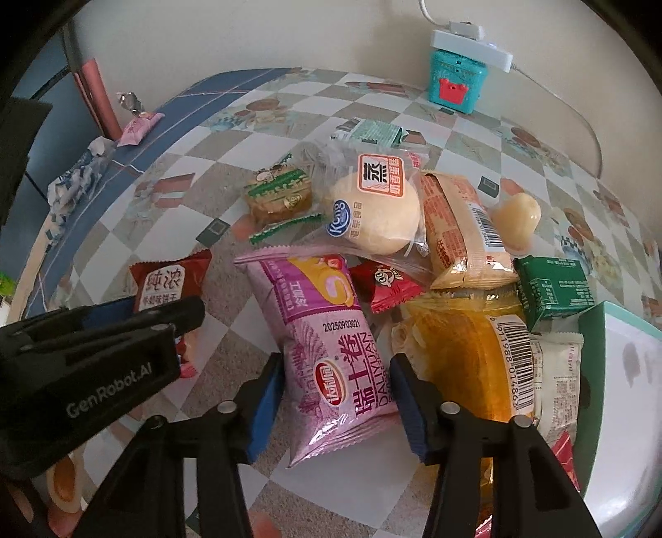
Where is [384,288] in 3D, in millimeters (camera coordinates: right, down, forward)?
(26, -2, 131)

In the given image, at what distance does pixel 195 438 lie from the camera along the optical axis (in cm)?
6.2

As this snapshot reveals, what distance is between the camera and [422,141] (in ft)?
0.729

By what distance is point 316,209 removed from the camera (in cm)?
16.8

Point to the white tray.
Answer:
[629, 373]

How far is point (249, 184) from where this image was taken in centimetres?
16.5

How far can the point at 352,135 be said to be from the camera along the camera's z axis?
0.181 meters

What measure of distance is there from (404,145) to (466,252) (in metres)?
0.152

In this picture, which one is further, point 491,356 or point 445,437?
point 491,356

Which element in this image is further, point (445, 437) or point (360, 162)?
point (360, 162)

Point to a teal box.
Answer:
(455, 81)

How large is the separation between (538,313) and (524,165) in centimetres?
21.9

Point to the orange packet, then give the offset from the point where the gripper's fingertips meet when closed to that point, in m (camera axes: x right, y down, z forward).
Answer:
(459,352), offset (0.054, -0.010, -0.029)

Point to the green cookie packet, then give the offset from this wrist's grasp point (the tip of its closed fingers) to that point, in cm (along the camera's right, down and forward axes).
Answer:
(279, 197), offset (-3.8, -9.9, 2.7)

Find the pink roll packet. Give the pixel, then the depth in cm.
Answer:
(331, 348), 10.0 cm

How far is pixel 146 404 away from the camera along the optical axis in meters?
0.120

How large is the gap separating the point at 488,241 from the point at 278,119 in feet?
0.874

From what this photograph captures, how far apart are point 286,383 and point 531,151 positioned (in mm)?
401

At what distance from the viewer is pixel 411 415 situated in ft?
0.266

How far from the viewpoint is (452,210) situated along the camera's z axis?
0.143 metres

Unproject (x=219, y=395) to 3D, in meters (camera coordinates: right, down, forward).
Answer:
(-0.066, 0.059, 0.126)

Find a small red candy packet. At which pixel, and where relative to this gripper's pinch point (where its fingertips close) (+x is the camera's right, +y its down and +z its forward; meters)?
[385,282], offset (0.025, -0.042, 0.003)

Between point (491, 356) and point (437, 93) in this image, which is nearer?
point (491, 356)
